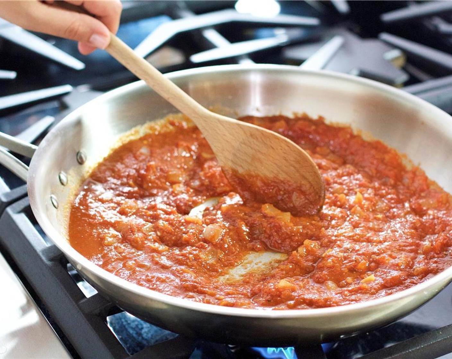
(1) What's the as-the-crow-flies distance from the wooden spoon at [241, 146] to pixel [347, 106] in meters?
Solution: Estimated: 0.107m.
(2) Quick one: depth of the wooden spoon in meters?
Solution: Approximately 0.556m.
(3) How far would I have to move to get from pixel [8, 79] to pixel [204, 87] in a straight line in meters?
Solution: About 0.167m.
(4) Identify whichever of pixel [8, 79] and pixel [16, 296] lies farther from the camera.
Solution: pixel [8, 79]
(5) Looking at this photo, what's the depth of pixel [347, 106] in meters?
Solution: Maybe 0.613m.
(6) What's the z-distance of pixel [204, 87] from the camera in meters?
Solution: About 0.619m from the camera.
